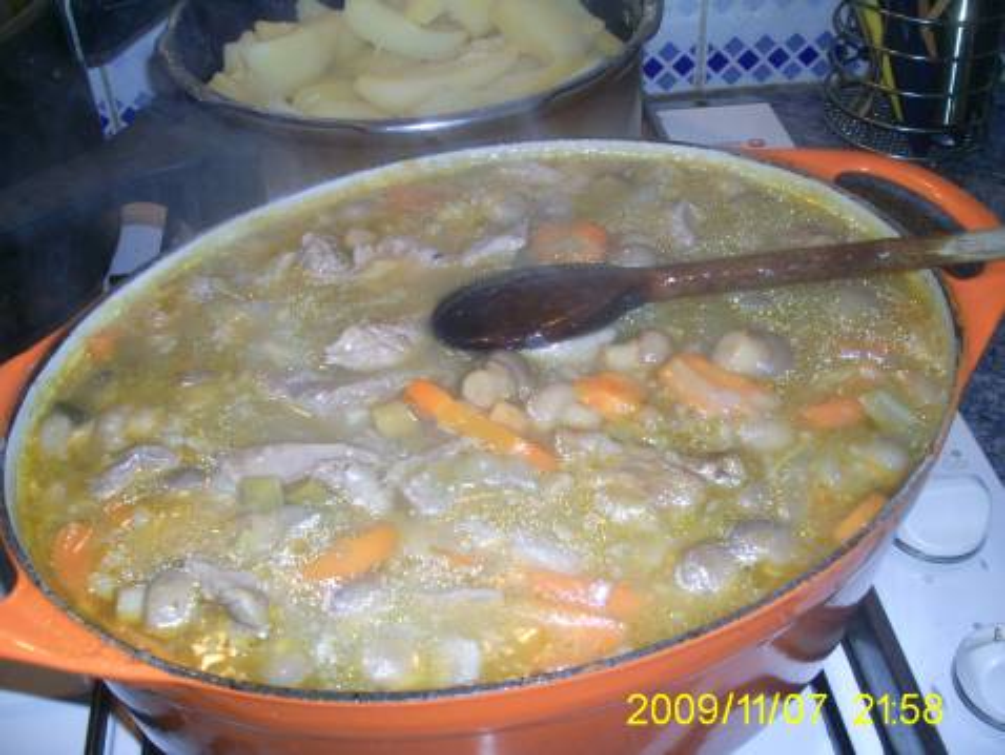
Say which is more distant from the camera: the peeled potato at [434, 78] or the stove knob at [947, 520].
the peeled potato
How long does the peeled potato at [434, 78] measure from end to end? A rough figure will do.
3 inches
Give an estimate of the overall length of the chunk of meat at [284, 461]. A rough figure will do.
2 inches
Camera-to-celery piece at [890, 413] range? A rough figure will do.
20 inches
